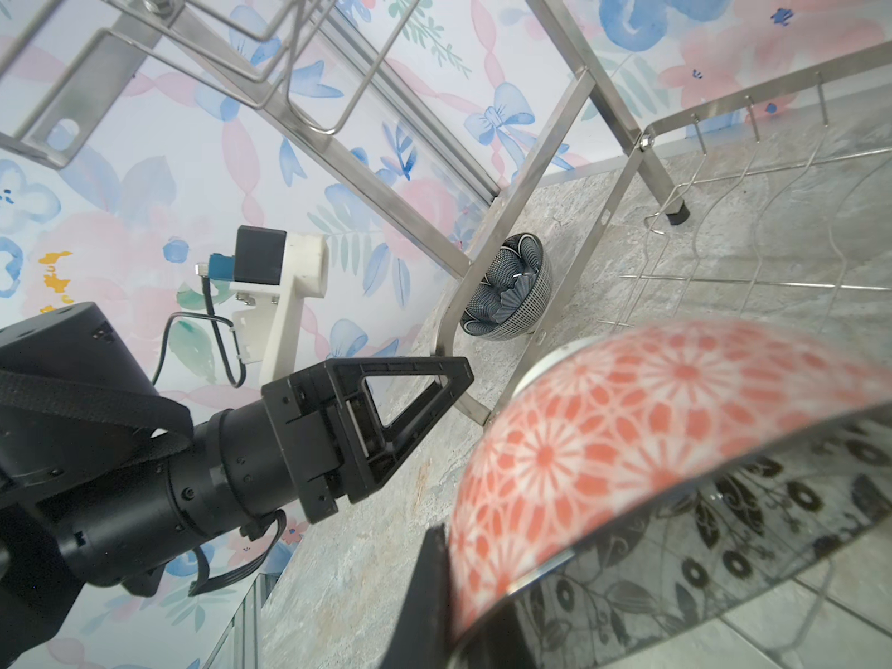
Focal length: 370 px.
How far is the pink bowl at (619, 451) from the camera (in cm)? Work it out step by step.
Actual size ≈ 7.5 cm
Edge pixels: (451, 581), (880, 366)
Size in pixels = √((880 − 451)² + (581 − 366)²) = 480 px
Depth = focal length × actual size ÷ size in pixels = 370 × 7.5 ÷ 480 = 5.8 cm
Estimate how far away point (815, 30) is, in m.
0.27
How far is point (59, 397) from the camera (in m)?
0.14
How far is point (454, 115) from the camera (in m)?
0.58
